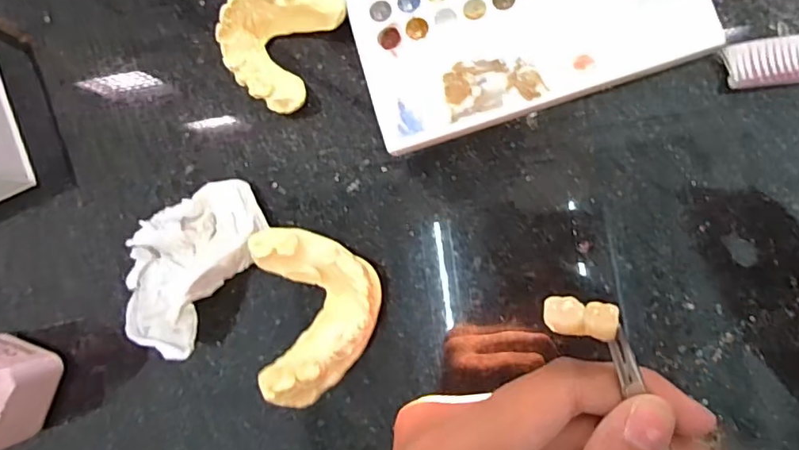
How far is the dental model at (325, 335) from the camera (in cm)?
23.1
